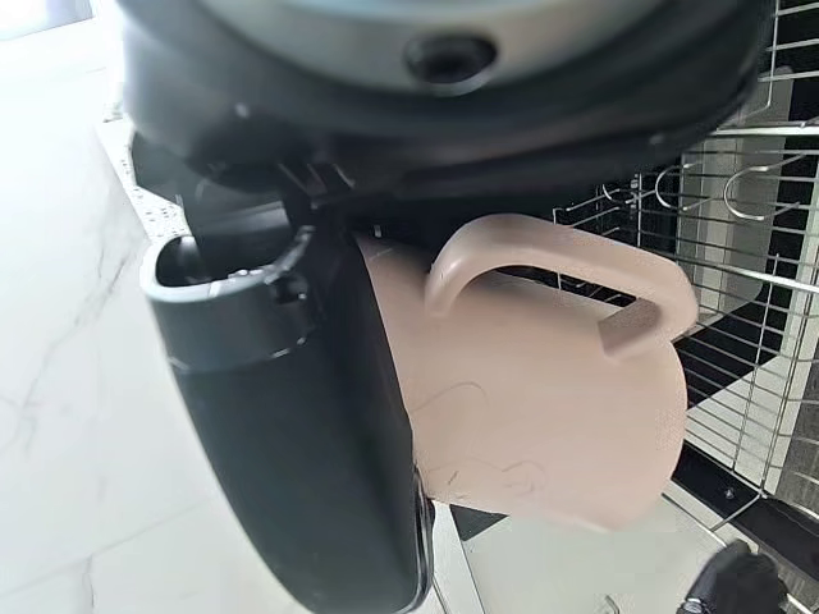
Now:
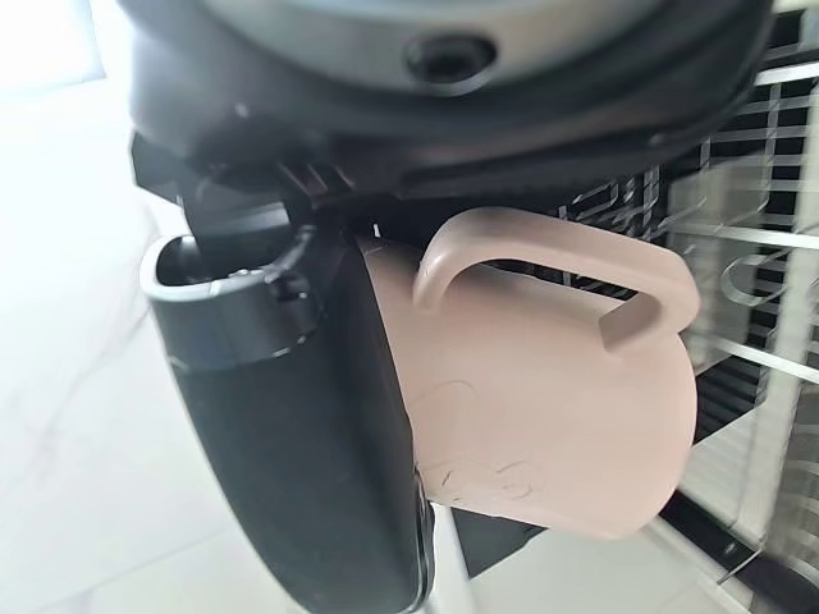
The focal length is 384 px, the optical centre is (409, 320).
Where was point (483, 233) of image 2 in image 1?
moved
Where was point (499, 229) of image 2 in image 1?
moved
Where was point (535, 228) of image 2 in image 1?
moved
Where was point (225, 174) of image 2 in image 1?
on the gripper
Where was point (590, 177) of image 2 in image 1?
on the gripper
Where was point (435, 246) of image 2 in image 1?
moved
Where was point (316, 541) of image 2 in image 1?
on the gripper
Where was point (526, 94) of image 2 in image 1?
on the gripper
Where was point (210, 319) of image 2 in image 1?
on the gripper
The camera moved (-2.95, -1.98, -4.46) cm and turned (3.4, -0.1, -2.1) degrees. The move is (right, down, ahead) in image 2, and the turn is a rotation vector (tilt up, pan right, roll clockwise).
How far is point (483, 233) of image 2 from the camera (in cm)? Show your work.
Match in image 1: it moved, so can't triangulate
Estimated depth ≈ 8.2 cm
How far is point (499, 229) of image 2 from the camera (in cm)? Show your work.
Match in image 1: it moved, so can't triangulate
Estimated depth ≈ 8.2 cm
